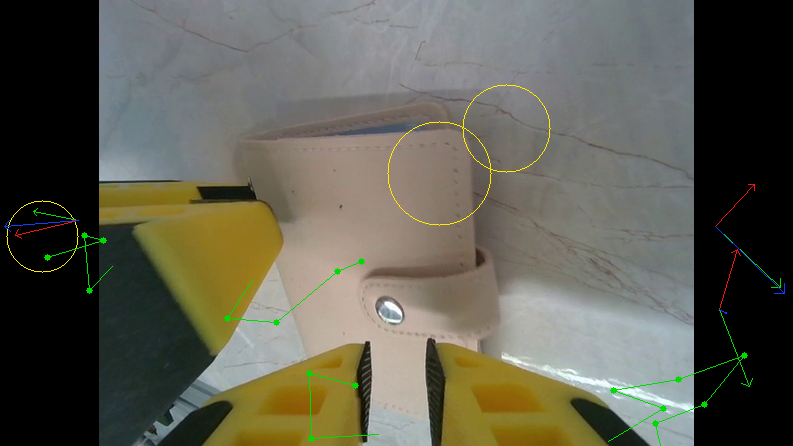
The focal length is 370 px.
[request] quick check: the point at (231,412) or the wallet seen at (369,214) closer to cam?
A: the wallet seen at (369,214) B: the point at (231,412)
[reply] B
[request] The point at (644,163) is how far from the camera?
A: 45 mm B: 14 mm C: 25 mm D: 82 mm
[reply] D
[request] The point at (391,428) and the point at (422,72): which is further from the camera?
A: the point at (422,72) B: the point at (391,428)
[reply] B
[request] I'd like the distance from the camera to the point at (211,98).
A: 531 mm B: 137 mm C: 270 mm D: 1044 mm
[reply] B
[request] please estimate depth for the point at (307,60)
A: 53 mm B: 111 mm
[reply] B
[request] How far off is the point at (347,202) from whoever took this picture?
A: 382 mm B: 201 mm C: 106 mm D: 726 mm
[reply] C
